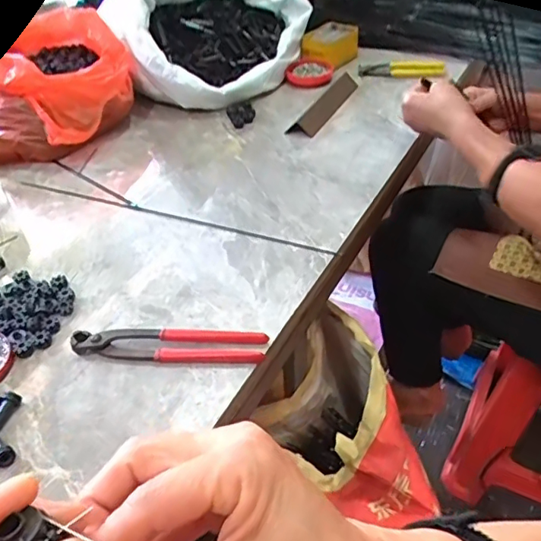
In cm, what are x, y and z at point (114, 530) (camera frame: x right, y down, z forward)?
(-5.6, 9.4, 19.4)

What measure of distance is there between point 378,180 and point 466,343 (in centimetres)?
67.2

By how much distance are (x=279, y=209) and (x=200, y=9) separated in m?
0.538

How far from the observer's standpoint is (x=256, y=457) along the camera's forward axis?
7.99 inches

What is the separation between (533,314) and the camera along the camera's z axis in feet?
2.641

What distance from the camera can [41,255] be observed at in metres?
0.689

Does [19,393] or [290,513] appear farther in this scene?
[19,393]

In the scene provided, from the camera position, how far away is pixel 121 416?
0.493 meters

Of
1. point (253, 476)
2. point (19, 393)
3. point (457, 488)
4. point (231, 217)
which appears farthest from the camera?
point (457, 488)

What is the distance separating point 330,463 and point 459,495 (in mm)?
590

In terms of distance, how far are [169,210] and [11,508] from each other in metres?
0.608

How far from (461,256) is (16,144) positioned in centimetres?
73.4

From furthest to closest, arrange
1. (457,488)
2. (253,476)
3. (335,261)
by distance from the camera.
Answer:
(457,488), (335,261), (253,476)

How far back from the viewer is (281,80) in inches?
39.97

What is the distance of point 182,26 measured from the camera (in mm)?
1019

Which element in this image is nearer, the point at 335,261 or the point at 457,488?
the point at 335,261

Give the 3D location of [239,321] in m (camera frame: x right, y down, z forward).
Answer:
(-0.033, 0.055, 0.584)

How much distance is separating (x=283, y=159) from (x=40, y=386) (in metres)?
0.485

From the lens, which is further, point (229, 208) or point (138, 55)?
point (138, 55)

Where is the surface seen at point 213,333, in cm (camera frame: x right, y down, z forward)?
(-6.0, 6.6, 55.9)

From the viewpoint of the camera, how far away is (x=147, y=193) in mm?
817

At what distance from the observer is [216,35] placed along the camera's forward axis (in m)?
1.003

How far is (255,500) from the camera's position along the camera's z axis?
0.646ft
